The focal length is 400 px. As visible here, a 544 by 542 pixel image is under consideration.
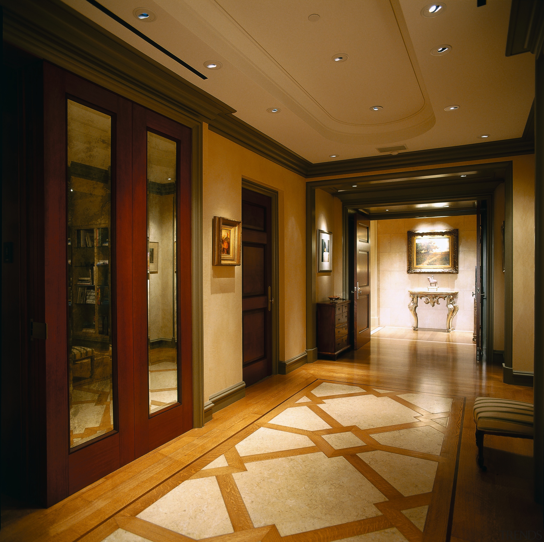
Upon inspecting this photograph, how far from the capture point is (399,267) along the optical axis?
30.4 ft

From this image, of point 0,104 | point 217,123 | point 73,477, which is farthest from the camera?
point 217,123

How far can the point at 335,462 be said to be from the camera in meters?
2.83

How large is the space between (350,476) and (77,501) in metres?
1.69

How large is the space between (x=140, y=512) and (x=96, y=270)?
1468mm

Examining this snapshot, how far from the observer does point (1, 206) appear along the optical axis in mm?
2039

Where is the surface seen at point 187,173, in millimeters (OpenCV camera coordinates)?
(-712, -818, 3363)

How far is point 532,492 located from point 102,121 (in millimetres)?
3611

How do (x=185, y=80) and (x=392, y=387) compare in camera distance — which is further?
(x=392, y=387)

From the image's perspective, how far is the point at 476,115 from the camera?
3881 millimetres

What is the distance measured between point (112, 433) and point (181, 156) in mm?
2157

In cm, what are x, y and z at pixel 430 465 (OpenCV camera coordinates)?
(111, 135, 278)

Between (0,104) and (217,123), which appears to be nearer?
(0,104)

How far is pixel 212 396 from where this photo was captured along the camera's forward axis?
12.3 feet

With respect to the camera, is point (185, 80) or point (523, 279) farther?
point (523, 279)

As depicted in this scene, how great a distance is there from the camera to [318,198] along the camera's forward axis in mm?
6082

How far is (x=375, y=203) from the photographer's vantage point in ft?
22.0

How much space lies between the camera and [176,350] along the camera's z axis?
3.25 m

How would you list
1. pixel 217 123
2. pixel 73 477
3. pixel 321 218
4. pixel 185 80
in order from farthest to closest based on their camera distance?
pixel 321 218 > pixel 217 123 > pixel 185 80 > pixel 73 477

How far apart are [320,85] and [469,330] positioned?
696 cm

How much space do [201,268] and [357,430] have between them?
1920 millimetres

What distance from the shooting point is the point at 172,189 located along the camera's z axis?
322 centimetres

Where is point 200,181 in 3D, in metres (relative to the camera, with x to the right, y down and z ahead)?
(-0.63, -0.79, 3.50)
